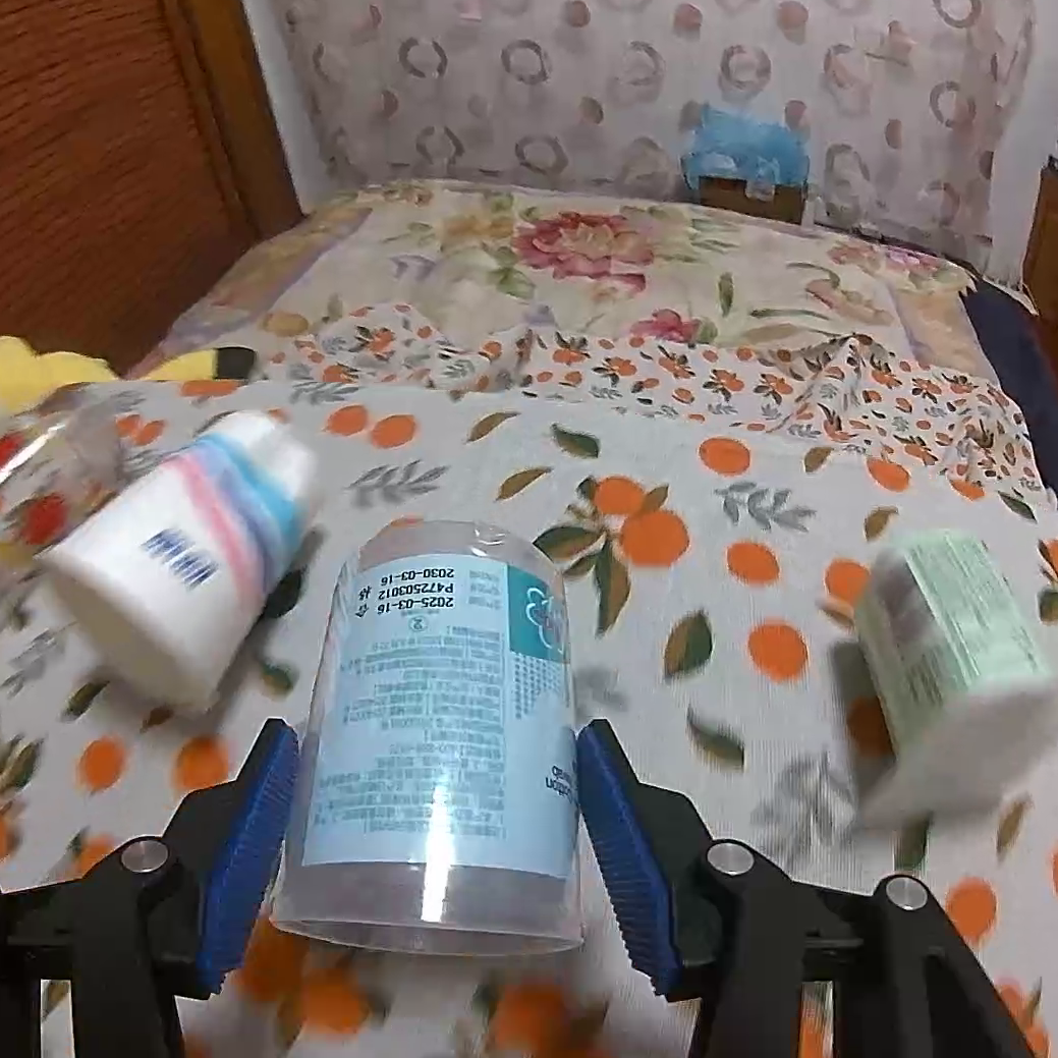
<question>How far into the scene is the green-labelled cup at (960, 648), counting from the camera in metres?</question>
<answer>0.108</answer>
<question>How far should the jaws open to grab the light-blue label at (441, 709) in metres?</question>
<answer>0.044</answer>
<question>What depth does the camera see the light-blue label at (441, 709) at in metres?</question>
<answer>0.101</answer>
